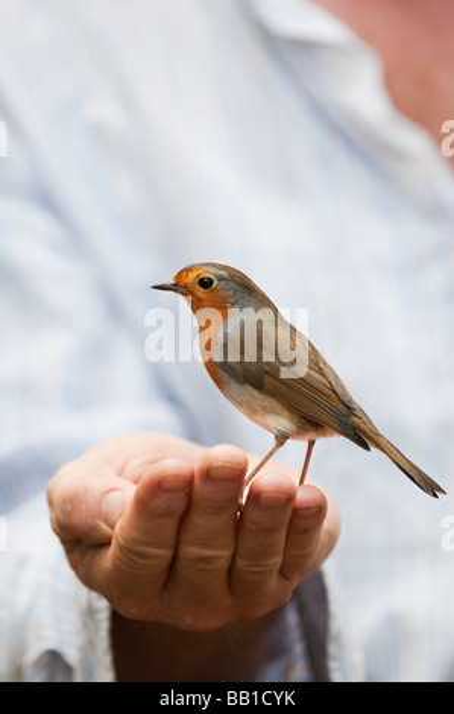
**longest dimension the robin seen at 274,372
Report lengths in cm. Number only.**
12.7

**In this picture, how far from the camera is the robin seen at 274,372? Report lengths in cm. Number only.**
48.0

